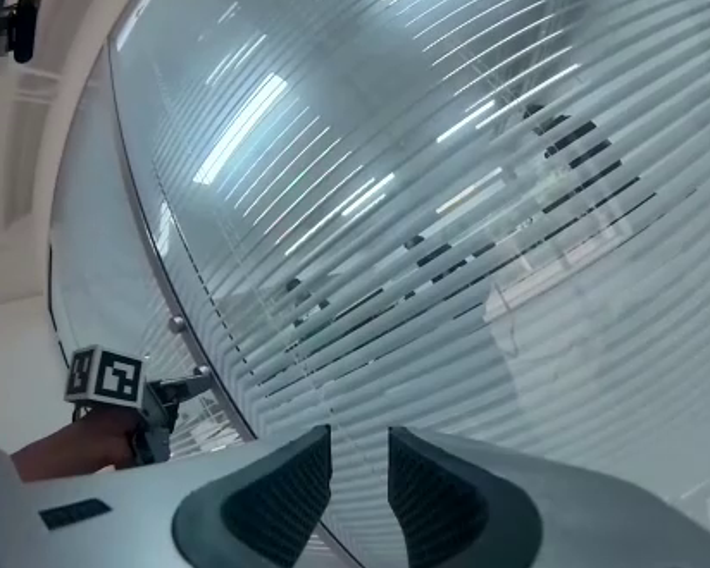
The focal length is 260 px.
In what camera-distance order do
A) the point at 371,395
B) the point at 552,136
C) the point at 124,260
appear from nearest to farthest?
1. the point at 552,136
2. the point at 371,395
3. the point at 124,260

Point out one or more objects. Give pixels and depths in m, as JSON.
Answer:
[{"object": "blinds", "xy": [490, 166], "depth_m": 0.197}]

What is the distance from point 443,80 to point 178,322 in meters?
0.45

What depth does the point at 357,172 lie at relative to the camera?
0.24m

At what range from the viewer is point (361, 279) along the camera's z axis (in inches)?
10.06

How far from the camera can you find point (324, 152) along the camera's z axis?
253 mm

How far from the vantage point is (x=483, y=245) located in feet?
0.68

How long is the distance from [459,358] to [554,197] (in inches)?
6.48

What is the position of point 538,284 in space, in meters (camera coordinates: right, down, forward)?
(0.155, 0.000, 0.194)

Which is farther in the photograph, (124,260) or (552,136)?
(124,260)

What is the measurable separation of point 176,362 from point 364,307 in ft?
1.21

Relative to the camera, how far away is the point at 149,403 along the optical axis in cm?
23.9

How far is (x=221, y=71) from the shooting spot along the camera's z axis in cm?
29.0

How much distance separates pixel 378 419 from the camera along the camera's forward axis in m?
0.27

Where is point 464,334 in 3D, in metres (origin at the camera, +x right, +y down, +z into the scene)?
(0.099, 0.046, 0.223)

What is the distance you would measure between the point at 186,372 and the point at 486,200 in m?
0.48

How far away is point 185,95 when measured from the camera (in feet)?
1.06

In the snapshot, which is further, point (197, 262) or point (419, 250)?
point (197, 262)
